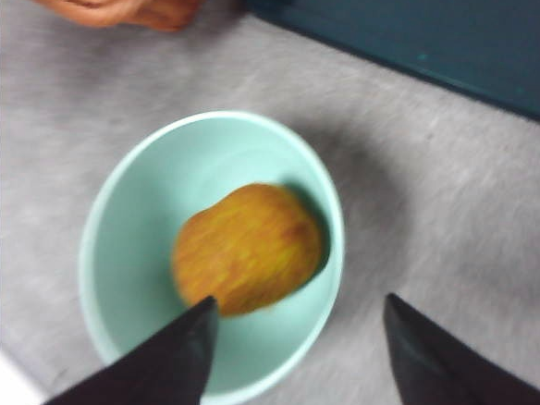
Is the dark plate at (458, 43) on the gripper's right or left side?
right
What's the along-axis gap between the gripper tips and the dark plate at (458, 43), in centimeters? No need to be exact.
12
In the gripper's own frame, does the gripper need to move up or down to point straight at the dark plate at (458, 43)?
up
